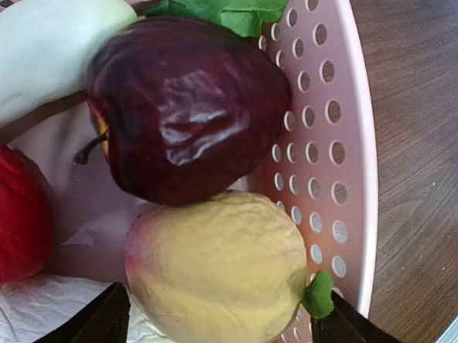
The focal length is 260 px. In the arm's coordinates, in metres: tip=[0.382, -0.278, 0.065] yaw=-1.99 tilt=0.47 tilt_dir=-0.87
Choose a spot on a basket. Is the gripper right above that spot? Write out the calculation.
Basket: pixel (319, 172)
Where the gripper would land: (219, 300)
Offset right in the picture ≈ 0.040 m
Offset up in the picture ≈ 0.051 m
Picture right, in the arm's axes = (cos(yaw), sin(yaw)) = (cos(-1.99), sin(-1.99)) = (-0.407, -0.913)
Picture up, in the arm's axes = (-sin(yaw), cos(yaw)) = (0.913, -0.407)
Move = offset right × picture right + offset up × picture up = 0.040 × (-0.407, -0.913) + 0.051 × (0.913, -0.407) = (0.030, -0.057) m
Target = tip + move = (0.382, -0.278) + (0.030, -0.057) = (0.412, -0.335) m
Length of the move = √(0.030² + (-0.057)²) = 0.064 m
Lined up (within 0.02 m)? 0.064 ≥ 0.02, so no
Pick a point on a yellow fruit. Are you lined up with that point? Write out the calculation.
Yellow fruit: pixel (216, 266)
Where the gripper would land: (219, 300)
Offset right in the picture ≈ -0.004 m
Offset up in the picture ≈ 0.021 m
Picture right, in the arm's axes = (cos(yaw), sin(yaw)) = (cos(-1.99), sin(-1.99)) = (-0.407, -0.913)
Picture up, in the arm's axes = (-sin(yaw), cos(yaw)) = (0.913, -0.407)
Move = offset right × picture right + offset up × picture up = -0.004 × (-0.407, -0.913) + 0.021 × (0.913, -0.407) = (0.021, -0.005) m
Target = tip + move = (0.382, -0.278) + (0.021, -0.005) = (0.403, -0.283) m
Length of the move = √(0.021² + (-0.005)²) = 0.022 m
Lined up (within 0.02 m)? 0.022 ≥ 0.02, so no
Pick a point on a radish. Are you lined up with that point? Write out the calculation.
Radish: pixel (27, 57)
Where the gripper would land: (219, 300)
Offset right in the picture ≈ -0.075 m
Offset up in the picture ≈ 0.094 m
Picture right, in the arm's axes = (cos(yaw), sin(yaw)) = (cos(-1.99), sin(-1.99)) = (-0.407, -0.913)
Picture up, in the arm's axes = (-sin(yaw), cos(yaw)) = (0.913, -0.407)
Move = offset right × picture right + offset up × picture up = -0.075 × (-0.407, -0.913) + 0.094 × (0.913, -0.407) = (0.116, 0.030) m
Target = tip + move = (0.382, -0.278) + (0.116, 0.030) = (0.498, -0.248) m
Length of the move = √(0.116² + 0.030²) = 0.120 m
Lined up (within 0.02 m)? 0.120 ≥ 0.02, so no
